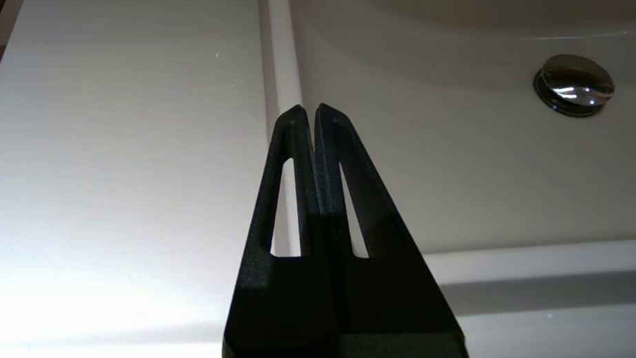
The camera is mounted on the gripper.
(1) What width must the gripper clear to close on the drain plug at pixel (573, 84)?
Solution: The estimated width of the drain plug at pixel (573, 84) is 6.9 centimeters.
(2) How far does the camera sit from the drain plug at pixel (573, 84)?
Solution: The drain plug at pixel (573, 84) has a depth from the camera of 45.4 centimeters.
